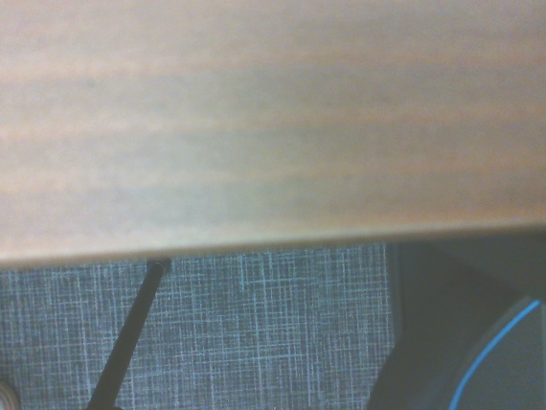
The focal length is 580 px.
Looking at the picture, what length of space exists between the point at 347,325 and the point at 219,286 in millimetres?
192

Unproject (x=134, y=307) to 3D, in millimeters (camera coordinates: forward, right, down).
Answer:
(672, -160, 118)

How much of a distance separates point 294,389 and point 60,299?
355 mm

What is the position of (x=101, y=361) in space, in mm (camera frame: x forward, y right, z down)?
(820, -242, 221)

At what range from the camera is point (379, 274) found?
0.836 m

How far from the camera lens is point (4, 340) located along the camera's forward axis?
0.817 meters

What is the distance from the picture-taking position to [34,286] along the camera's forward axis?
81.4 centimetres

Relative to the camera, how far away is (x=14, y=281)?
813 millimetres

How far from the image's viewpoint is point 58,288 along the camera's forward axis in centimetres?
81.6

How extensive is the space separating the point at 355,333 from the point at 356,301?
0.047 m

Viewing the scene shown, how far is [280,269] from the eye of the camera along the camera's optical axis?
32.64 inches

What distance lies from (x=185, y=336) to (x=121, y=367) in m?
0.285

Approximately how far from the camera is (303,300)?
0.834 meters

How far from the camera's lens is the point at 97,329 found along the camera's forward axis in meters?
0.819

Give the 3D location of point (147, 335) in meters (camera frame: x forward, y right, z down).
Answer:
(0.826, -0.179, 0.186)

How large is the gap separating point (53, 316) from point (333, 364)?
40.3cm

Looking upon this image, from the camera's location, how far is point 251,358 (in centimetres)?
83.5

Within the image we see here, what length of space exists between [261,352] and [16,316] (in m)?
0.347
